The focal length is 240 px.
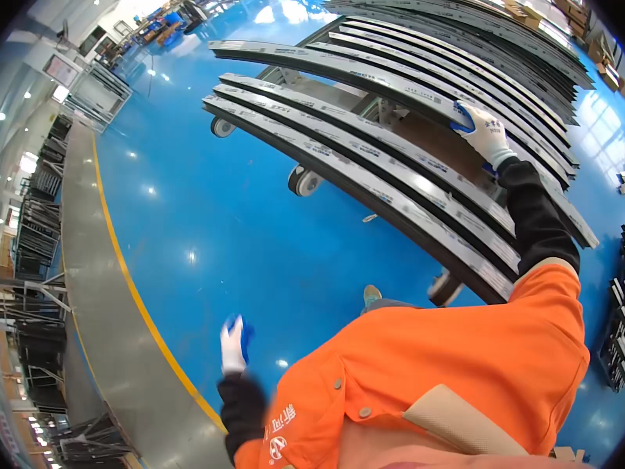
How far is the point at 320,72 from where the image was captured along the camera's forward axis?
45.0cm

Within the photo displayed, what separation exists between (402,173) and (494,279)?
1.035ft

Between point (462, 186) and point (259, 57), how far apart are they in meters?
0.59

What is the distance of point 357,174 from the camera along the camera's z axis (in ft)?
1.77

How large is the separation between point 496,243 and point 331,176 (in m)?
0.42

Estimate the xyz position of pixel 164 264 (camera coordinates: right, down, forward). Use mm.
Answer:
(-1439, 280, 1986)

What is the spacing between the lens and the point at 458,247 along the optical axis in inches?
17.25

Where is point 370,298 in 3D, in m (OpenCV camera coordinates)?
(0.318, 0.351, 1.255)

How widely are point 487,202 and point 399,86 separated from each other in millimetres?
317

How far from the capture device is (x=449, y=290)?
0.48 meters

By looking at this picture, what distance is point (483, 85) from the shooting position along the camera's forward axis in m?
0.49

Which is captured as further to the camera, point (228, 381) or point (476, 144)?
point (228, 381)

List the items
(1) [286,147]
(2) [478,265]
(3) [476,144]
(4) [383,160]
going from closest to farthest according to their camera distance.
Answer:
(3) [476,144] → (2) [478,265] → (4) [383,160] → (1) [286,147]

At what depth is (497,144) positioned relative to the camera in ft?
1.03

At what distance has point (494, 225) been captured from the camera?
417 millimetres

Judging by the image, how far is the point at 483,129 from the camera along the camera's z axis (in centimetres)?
32.3

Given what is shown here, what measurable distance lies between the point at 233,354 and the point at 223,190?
165.2cm

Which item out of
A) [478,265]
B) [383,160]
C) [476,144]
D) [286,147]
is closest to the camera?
[476,144]

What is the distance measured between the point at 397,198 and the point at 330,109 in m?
0.32

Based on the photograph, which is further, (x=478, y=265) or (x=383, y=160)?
(x=383, y=160)

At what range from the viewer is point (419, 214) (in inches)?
18.79

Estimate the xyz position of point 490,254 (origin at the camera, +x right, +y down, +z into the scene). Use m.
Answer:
(0.383, 0.038, 0.409)

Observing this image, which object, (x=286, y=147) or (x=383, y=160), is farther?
(x=286, y=147)
